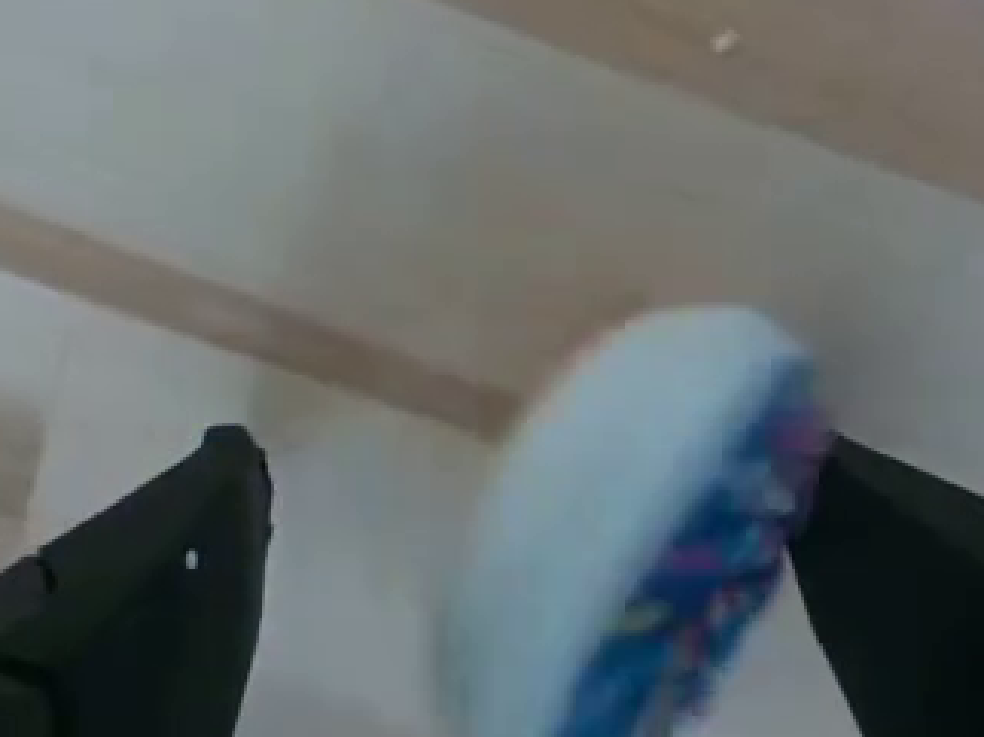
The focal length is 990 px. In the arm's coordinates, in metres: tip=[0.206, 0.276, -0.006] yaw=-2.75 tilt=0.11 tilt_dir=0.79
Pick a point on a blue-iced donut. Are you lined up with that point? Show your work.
Blue-iced donut: pixel (641, 549)
Going straight down, the gripper lands at: (527, 467)
Error right in the image ≈ 0.011 m
Error up in the image ≈ 0.001 m
Image right, in the arm's axes = (cos(yaw), sin(yaw)) = (cos(-2.75), sin(-2.75)) = (-0.924, -0.382)
Image up, in the arm's axes = (-sin(yaw), cos(yaw)) = (0.382, -0.924)
Move = error right · image right + error up · image up = 0.011 · (-0.924, -0.382) + 0.001 · (0.382, -0.924) = (-0.010, -0.005) m
Goal = tip + move = (0.206, 0.276) + (-0.010, -0.005) = (0.196, 0.271) m
Length of the move = √((-0.010)² + (-0.005)²) = 0.011 m
Lined up (within 0.02 m)? 0.011 < 0.02, so yes
